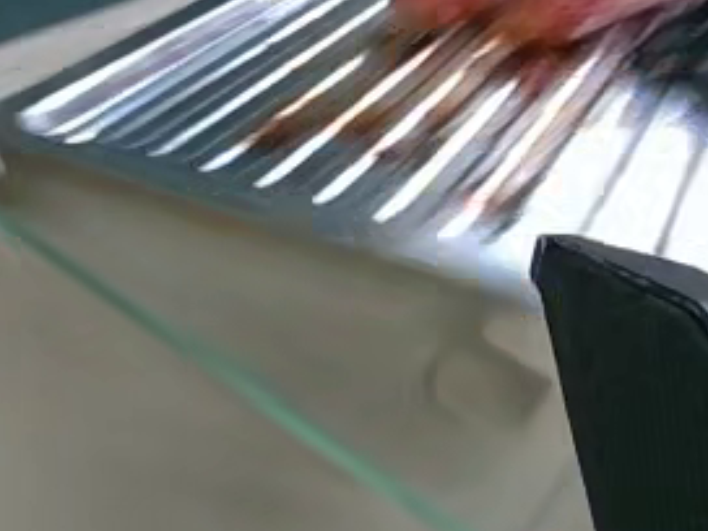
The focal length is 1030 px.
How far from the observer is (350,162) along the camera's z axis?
0.759ft

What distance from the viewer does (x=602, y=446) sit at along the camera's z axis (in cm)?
9.3

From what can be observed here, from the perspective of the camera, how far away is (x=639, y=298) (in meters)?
0.089

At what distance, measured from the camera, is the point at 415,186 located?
0.230 meters

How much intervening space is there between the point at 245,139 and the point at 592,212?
0.256 ft

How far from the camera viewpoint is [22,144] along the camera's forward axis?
0.216 meters

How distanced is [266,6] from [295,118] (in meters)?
0.062

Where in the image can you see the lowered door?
[212, 368]

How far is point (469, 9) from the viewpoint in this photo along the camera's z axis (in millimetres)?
298

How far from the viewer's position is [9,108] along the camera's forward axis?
21.7cm

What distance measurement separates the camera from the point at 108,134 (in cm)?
22.0

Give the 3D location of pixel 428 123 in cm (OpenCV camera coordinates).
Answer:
(1.7, -3.5, 25.5)

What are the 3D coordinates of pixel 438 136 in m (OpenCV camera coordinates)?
(0.019, -0.031, 0.251)
